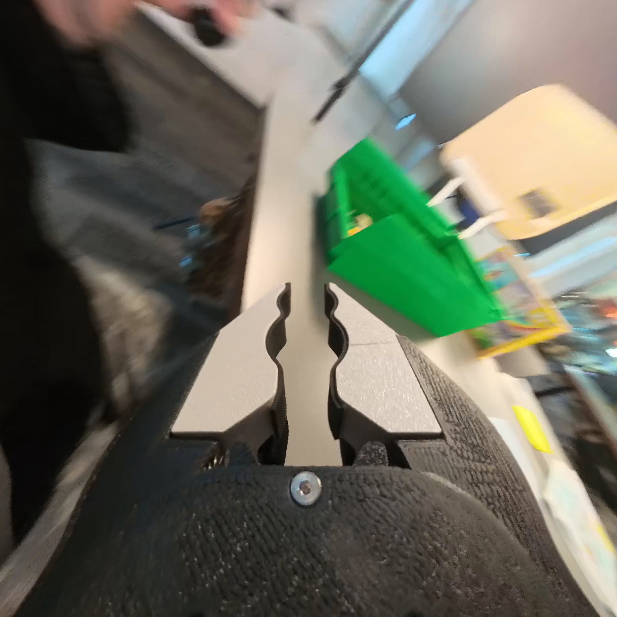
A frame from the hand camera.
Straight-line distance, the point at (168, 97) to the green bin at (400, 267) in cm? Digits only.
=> 216.0
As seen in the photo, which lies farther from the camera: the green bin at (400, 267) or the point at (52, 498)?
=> green bin at (400, 267)
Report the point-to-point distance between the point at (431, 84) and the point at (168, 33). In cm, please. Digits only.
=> 218.1
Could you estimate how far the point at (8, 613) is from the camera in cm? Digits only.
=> 17.6
